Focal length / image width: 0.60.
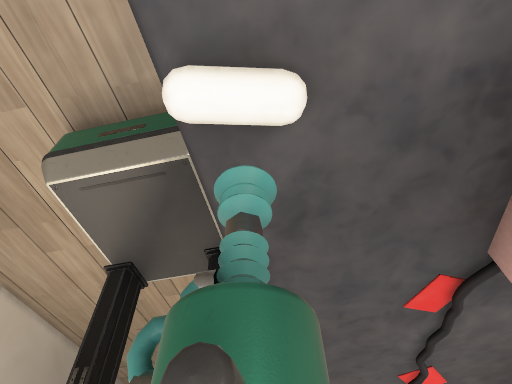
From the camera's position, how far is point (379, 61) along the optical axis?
203 mm

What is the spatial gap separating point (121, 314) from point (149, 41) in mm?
956

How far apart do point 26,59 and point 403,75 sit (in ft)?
3.364

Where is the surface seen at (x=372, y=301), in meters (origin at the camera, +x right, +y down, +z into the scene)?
(0.144, 0.135, 0.388)

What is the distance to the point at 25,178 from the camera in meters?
1.120

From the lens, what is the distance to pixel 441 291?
375 mm

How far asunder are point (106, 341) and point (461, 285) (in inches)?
34.64

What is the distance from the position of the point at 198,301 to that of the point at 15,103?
1165 millimetres

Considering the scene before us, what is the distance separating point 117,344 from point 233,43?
0.972m

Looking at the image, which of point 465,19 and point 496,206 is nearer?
point 465,19

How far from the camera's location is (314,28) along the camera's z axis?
189mm

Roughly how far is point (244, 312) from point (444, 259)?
347mm

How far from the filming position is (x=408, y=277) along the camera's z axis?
35.9 cm

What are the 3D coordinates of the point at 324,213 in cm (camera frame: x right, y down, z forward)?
(6.3, 2.0, 28.8)

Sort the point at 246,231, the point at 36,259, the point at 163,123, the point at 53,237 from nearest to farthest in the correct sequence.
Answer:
the point at 246,231 → the point at 163,123 → the point at 53,237 → the point at 36,259

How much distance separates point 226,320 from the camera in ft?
0.208

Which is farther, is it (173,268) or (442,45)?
(173,268)

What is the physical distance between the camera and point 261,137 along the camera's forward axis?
0.771ft

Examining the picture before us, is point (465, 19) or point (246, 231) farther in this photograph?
point (465, 19)

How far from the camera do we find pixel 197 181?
847mm

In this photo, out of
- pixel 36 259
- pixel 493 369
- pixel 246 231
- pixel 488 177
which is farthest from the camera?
pixel 36 259

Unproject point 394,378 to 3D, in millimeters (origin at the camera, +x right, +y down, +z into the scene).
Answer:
(244, 328, 553)

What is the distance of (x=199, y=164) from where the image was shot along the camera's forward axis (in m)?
0.250
